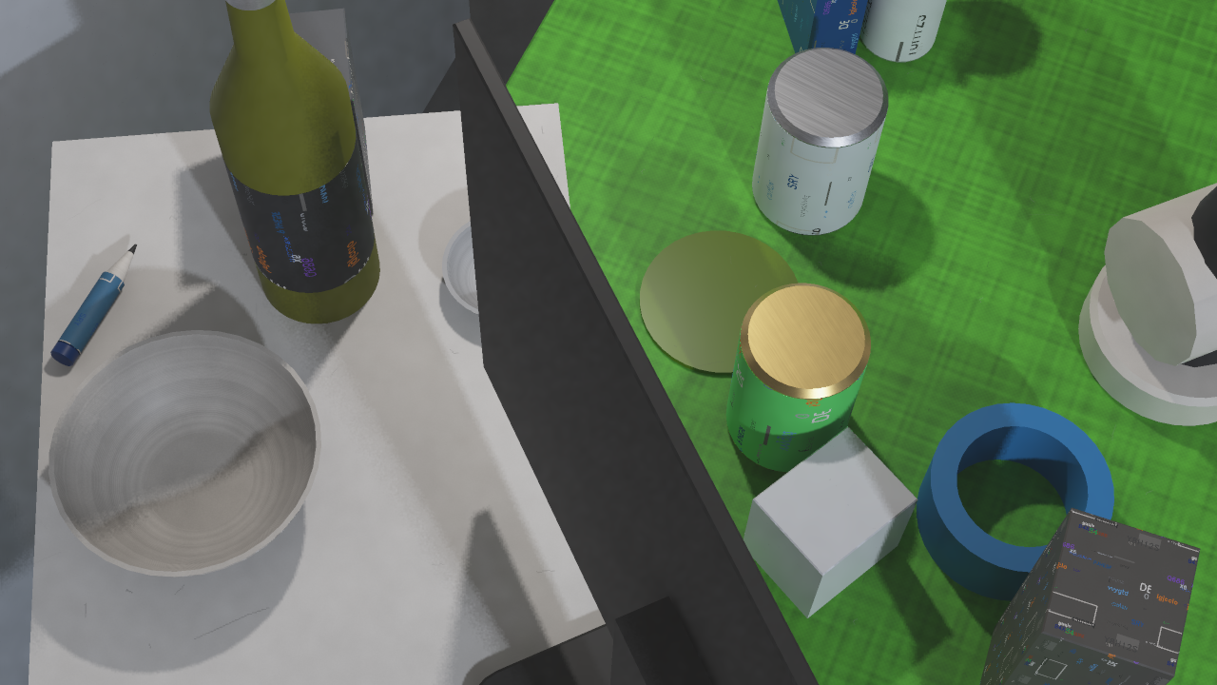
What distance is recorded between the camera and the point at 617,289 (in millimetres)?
1150

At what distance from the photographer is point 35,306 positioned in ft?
4.84

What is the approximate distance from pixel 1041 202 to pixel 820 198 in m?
0.16

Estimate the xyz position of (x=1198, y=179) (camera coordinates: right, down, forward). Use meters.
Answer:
(0.393, -0.109, 1.198)

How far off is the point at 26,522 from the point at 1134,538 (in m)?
1.07

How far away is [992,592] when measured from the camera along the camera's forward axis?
1050mm

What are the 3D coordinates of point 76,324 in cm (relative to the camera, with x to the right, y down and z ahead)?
(-32.9, -1.1, 111.0)

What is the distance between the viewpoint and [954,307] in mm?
1148

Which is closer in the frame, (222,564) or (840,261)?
(222,564)

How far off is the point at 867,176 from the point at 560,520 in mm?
324

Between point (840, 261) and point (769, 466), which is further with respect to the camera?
point (840, 261)

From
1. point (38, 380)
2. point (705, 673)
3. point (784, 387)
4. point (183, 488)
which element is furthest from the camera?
point (38, 380)

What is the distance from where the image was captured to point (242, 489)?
3.521 ft

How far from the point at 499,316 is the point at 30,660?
0.36 metres

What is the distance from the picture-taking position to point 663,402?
0.67 metres

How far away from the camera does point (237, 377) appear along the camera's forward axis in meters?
1.08

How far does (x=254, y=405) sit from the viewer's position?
1087mm
